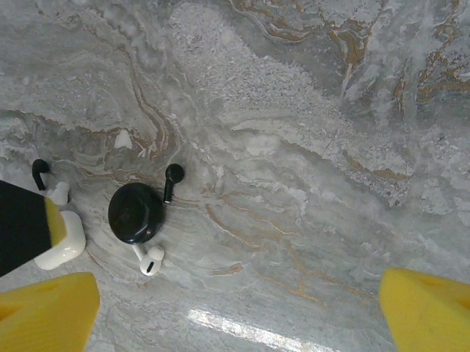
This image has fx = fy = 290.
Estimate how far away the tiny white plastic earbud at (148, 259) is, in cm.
22.0
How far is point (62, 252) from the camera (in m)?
0.261
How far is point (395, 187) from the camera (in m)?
0.167
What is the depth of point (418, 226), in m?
0.160
